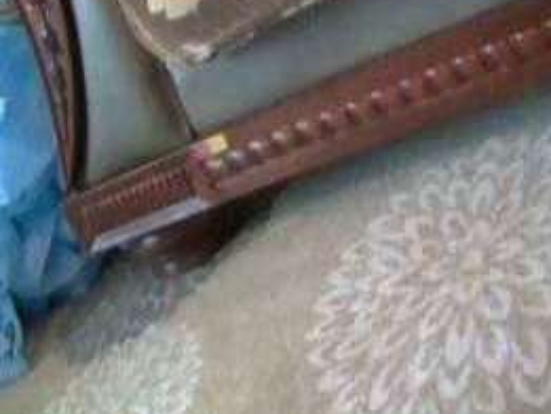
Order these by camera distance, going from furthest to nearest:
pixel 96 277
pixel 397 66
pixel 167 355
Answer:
pixel 96 277, pixel 167 355, pixel 397 66

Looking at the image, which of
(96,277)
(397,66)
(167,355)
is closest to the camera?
(397,66)

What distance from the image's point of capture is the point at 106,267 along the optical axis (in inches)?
55.96

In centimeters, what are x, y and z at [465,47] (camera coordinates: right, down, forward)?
(24.3, -15.4, 87.5)

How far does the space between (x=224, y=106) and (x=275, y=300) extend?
0.727ft

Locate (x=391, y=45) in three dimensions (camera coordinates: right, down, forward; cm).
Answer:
(15.6, -16.0, 92.8)

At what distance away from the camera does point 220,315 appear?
1.057 metres

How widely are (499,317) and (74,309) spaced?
2.887 ft

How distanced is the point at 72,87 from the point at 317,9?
0.396 metres

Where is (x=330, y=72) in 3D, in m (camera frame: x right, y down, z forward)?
(0.079, -0.137, 0.975)

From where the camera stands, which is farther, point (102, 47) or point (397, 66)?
point (102, 47)

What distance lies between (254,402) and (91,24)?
1.535 feet

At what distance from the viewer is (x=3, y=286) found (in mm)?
1317

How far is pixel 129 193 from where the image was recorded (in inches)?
45.42

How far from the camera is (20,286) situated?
4.384 feet

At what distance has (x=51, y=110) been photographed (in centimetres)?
114.8

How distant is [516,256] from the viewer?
77.4 centimetres

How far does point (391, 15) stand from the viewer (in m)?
0.903

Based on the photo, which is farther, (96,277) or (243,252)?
(96,277)

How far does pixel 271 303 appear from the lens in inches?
39.54

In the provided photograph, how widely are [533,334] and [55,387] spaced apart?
2.625ft

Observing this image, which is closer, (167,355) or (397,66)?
(397,66)

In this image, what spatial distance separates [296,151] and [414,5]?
0.785ft
